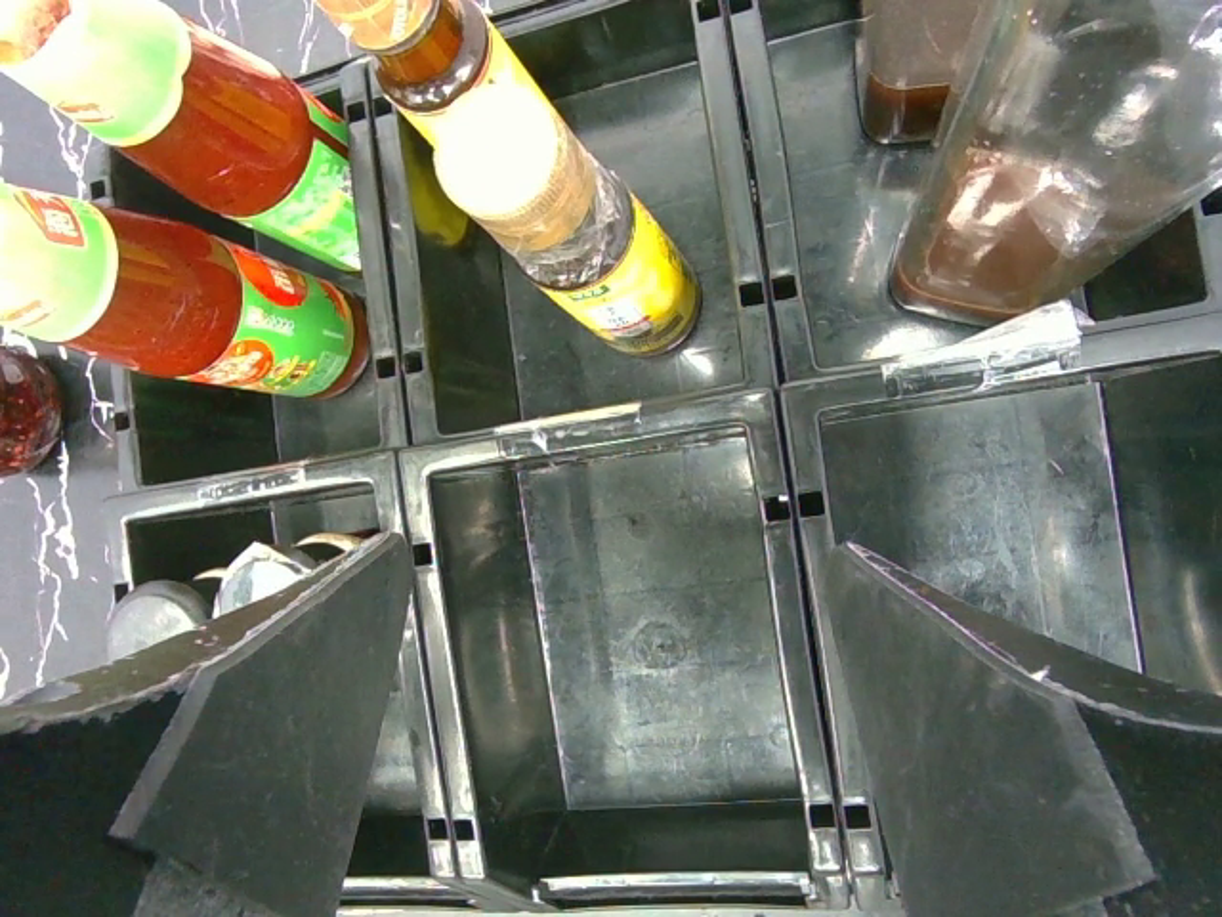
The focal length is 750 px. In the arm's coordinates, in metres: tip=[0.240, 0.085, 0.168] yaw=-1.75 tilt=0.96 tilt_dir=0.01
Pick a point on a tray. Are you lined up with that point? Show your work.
Tray: at (617, 635)
Where the gripper would land if it went straight down: (716, 539)
Gap right in the picture ≈ -0.041 m
Gap up in the picture ≈ -0.039 m
Picture right, in the arm's axes = (cos(yaw), sin(yaw)) = (cos(-1.75), sin(-1.75)) = (-0.178, -0.984)
Picture up, in the arm's axes = (-sin(yaw), cos(yaw)) = (0.984, -0.178)
Move = gap right × picture right + gap up × picture up = -0.041 × (-0.178, -0.984) + (-0.039) × (0.984, -0.178) = (-0.031, 0.047) m
New position = tip + move = (0.240, 0.085) + (-0.031, 0.047) = (0.209, 0.132) m
Distance to move = √((-0.031)² + 0.047²) = 0.056 m
Lined up (within 0.02 m)? 0.056 ≥ 0.02, so no
